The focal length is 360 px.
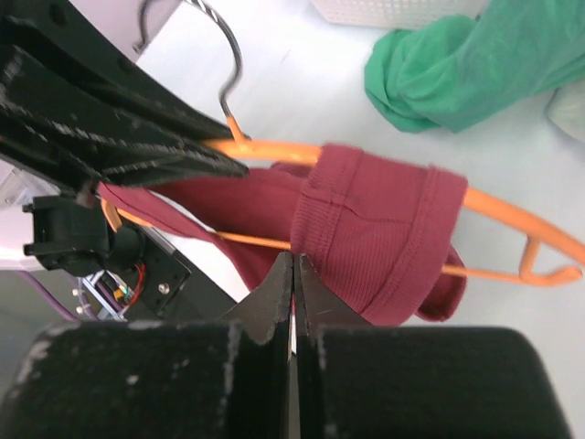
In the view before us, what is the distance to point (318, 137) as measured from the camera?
1.560 feet

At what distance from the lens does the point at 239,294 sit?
0.453m

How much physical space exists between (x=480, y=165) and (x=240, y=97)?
33.9 centimetres

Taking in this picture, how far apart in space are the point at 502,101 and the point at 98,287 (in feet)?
1.781

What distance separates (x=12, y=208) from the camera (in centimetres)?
36.8

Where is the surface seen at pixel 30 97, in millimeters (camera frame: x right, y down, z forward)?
(-105, -49, 140)

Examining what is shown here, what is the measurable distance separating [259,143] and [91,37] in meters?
0.090

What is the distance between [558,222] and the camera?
0.372 m

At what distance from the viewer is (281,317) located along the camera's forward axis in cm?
8.6

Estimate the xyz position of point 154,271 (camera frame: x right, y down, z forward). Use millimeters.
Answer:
(-193, 67, 486)

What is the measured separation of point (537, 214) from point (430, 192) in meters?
0.297

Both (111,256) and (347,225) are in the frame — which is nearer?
(347,225)

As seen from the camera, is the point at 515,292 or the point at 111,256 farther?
the point at 111,256

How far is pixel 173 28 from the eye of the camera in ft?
1.976

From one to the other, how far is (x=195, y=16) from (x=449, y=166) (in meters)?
0.481

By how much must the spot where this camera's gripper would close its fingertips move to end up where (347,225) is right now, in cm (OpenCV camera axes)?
(2.4, -1.5, 0.8)

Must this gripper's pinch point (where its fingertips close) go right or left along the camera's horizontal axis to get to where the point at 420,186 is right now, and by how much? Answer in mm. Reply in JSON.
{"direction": "right", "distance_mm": 57}

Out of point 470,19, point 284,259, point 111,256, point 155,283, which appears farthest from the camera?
point 155,283

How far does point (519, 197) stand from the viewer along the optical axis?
0.389 meters

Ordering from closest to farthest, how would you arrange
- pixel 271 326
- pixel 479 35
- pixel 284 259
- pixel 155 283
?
pixel 271 326 < pixel 284 259 < pixel 479 35 < pixel 155 283

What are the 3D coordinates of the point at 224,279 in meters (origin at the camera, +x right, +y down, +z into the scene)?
(-0.094, 0.074, 0.464)

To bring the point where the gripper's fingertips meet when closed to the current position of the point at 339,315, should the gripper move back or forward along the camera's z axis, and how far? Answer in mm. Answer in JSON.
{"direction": "back", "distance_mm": 63}

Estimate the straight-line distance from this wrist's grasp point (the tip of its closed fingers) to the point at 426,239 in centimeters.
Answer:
5.9

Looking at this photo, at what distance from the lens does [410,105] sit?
0.381 meters

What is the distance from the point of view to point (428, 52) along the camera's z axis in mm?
377

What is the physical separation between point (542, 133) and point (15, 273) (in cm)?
77.3

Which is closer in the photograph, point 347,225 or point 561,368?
point 347,225
